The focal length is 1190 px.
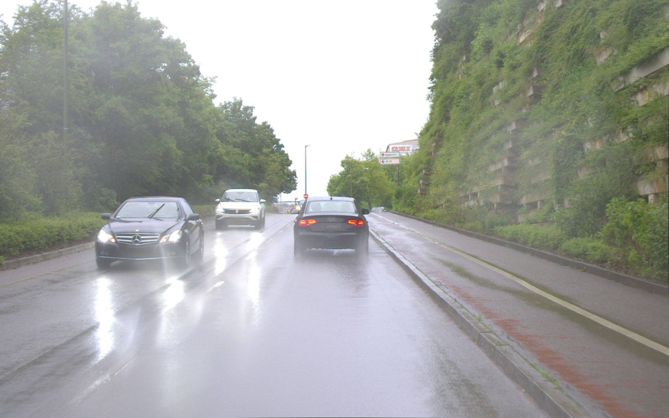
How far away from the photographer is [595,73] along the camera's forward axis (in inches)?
1169

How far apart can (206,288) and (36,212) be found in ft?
41.6

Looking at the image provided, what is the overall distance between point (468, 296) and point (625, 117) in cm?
926

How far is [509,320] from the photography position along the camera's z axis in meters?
12.6

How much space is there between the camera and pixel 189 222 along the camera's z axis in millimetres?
24129

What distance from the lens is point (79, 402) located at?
8454 mm

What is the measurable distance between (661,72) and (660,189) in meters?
3.07

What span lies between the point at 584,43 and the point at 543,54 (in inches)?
218

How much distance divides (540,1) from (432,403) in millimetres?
37174

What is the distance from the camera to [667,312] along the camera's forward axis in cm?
1343

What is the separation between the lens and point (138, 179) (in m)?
47.5

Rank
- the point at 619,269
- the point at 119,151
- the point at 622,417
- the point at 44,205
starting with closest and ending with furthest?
the point at 622,417 → the point at 619,269 → the point at 44,205 → the point at 119,151

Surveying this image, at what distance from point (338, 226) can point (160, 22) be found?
19968 mm

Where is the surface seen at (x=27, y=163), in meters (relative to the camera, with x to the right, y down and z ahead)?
(-7.01, -0.95, 27.43)

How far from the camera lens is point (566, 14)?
38890mm

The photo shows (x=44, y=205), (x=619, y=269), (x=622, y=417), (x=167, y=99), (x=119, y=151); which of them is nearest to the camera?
(x=622, y=417)

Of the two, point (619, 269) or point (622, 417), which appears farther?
point (619, 269)

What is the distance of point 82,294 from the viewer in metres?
16.7

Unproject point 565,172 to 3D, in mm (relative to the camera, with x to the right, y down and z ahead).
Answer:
(5508, -767, 28230)

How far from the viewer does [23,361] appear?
10493mm

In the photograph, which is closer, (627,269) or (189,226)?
(627,269)

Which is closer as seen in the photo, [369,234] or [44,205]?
[369,234]

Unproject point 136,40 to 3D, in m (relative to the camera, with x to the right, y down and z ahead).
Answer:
(-7.06, -5.88, 43.11)
